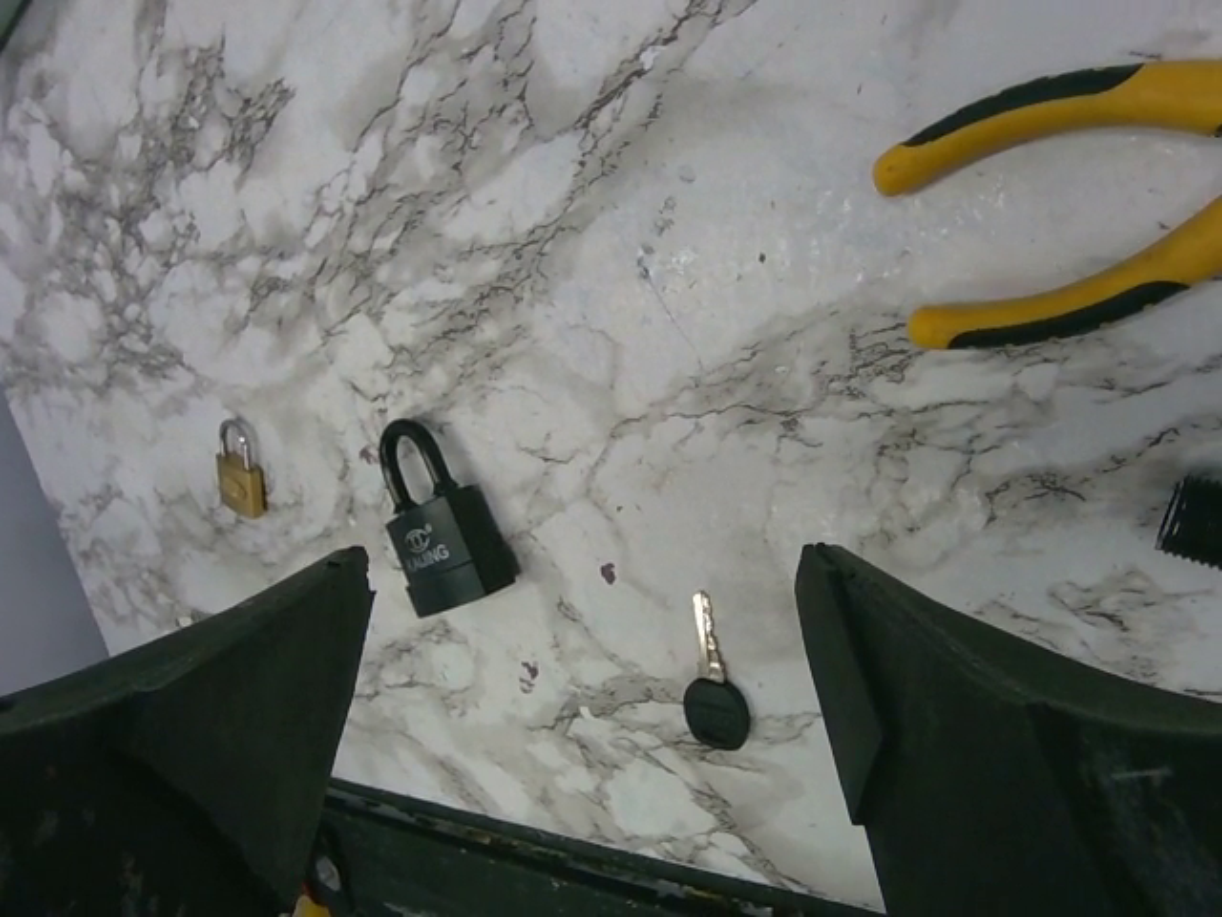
If this photo were flipped upside down, would the black padlock located at 455,558 appear above the key located at 715,705?
no
If a depth image from this camera shows near things brighter, would the key located at 715,705 appear brighter than the brass padlock located at 239,476?
yes
If the goal is to get the brass padlock located at 239,476 nearer the photo's vertical midline, should I tap its left or right side?
left
Answer true or false: the black padlock located at 455,558 is to the right of the brass padlock located at 239,476.
true
If the arms must not cross, with one working from the image's left and the other from its right, which object goes to the right arm, the key located at 715,705 or the black padlock located at 455,558?
the key
